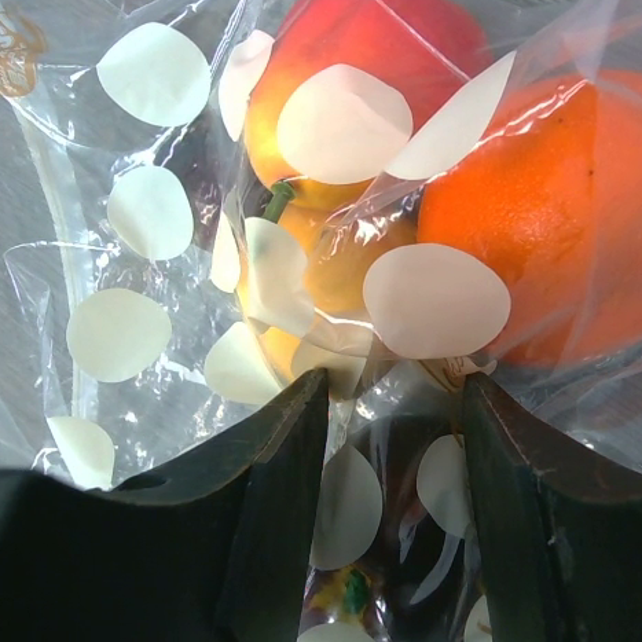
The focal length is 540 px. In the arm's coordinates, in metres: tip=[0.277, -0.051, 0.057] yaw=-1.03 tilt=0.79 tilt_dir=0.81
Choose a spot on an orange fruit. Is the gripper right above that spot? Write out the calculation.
Orange fruit: at (594, 198)
Spot straight below the gripper: (394, 382)
Offset right in the picture: about 0.048 m
Offset up in the picture: about 0.046 m
Picture right, in the arm's axes = (cos(yaw), sin(yaw)) = (cos(-1.03), sin(-1.03)) = (0.515, -0.857)
Picture up, in the arm's axes = (-sin(yaw), cos(yaw)) = (0.857, 0.515)
Move = offset right * picture right + offset up * picture up = 0.048 * (0.515, -0.857) + 0.046 * (0.857, 0.515) = (0.064, -0.017) m
New position = tip + move = (0.277, -0.051) + (0.064, -0.017) = (0.341, -0.068) m
Distance to move = sqrt(0.064^2 + (-0.017)^2) = 0.066 m
Lined up (within 0.02 m)? 0.066 >= 0.02, so no
